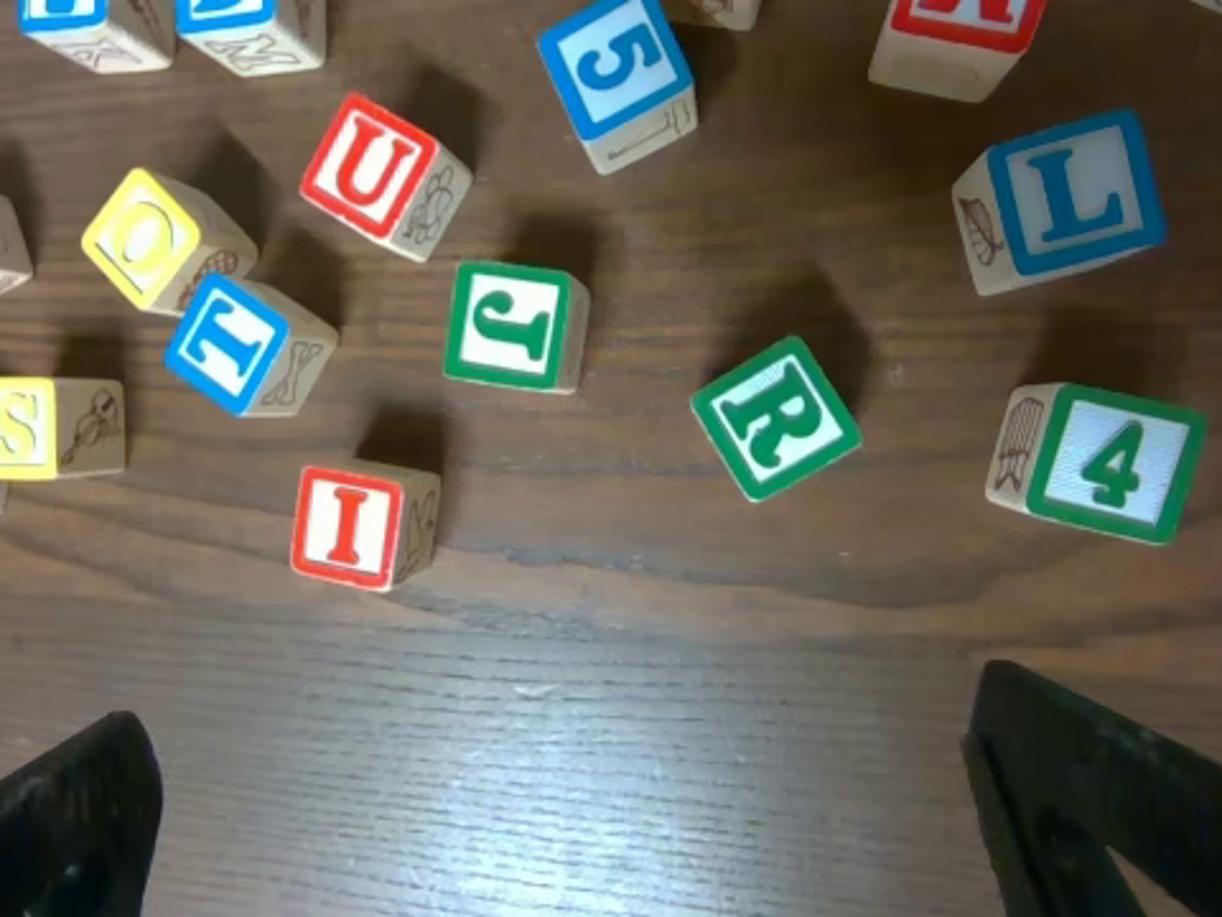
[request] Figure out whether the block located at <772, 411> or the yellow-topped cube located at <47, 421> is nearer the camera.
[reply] block
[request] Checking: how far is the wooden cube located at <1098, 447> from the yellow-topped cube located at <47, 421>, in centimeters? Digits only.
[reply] 27.2
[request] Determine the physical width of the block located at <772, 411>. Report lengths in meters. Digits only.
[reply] 0.030
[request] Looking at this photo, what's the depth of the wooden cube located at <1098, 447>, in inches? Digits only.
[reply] 7.0
